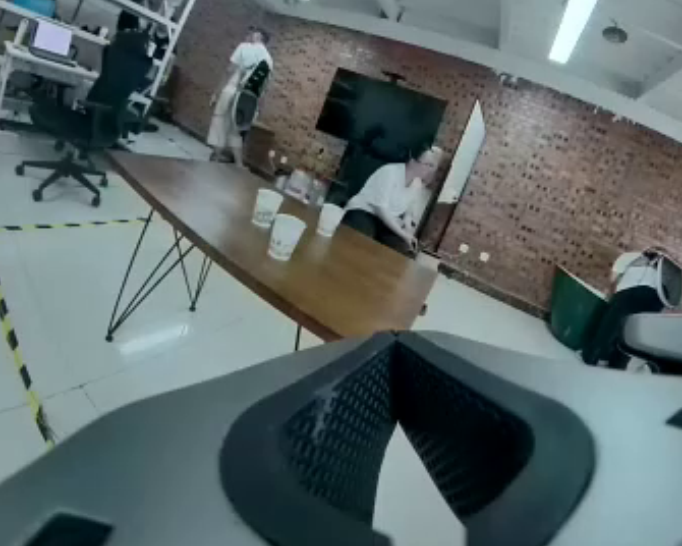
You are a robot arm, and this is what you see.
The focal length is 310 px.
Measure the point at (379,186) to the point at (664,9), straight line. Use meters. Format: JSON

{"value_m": 2.67}

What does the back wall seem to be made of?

Reddish-brown brick

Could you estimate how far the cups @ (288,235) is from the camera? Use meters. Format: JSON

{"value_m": 0.70}

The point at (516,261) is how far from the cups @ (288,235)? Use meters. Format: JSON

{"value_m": 3.12}

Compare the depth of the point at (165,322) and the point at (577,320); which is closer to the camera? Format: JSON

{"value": "point at (165,322)"}

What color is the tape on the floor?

Yellow and black

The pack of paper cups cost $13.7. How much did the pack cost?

$13.7

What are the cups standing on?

They are standing on a brown wooden table.

